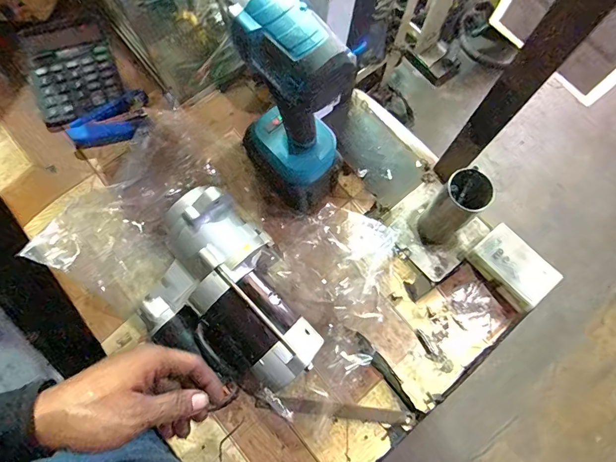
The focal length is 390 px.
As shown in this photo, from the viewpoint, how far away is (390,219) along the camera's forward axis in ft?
1.791

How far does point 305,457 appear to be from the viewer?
0.461 metres

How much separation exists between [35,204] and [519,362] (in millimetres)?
1441

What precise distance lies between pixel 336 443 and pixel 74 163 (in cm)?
51.7

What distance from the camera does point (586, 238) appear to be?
159.9 centimetres

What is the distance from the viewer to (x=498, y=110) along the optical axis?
0.395 m

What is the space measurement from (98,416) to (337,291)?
0.286 meters

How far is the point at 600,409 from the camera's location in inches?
52.80

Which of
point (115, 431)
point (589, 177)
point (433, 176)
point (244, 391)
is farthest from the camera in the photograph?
point (589, 177)

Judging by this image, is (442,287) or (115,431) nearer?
(115,431)

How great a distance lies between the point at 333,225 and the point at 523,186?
1361mm

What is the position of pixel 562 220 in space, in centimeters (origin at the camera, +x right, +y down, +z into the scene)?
(106.0, -4.2, 162.7)

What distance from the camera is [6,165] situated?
0.562 meters

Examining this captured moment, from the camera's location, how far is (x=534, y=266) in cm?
49.5

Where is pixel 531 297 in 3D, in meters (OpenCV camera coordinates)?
(0.279, 0.083, 0.487)

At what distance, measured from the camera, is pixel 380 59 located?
141.7cm

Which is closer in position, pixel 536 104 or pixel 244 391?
pixel 244 391

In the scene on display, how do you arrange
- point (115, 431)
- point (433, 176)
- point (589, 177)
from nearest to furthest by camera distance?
point (115, 431) < point (433, 176) < point (589, 177)

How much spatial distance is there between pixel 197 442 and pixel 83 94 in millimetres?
507

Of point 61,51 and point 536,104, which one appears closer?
point 61,51

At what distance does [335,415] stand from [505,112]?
1.281 feet

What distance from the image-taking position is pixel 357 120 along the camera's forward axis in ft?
1.970

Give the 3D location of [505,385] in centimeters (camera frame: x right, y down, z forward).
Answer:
(67.3, 52.9, 133.1)
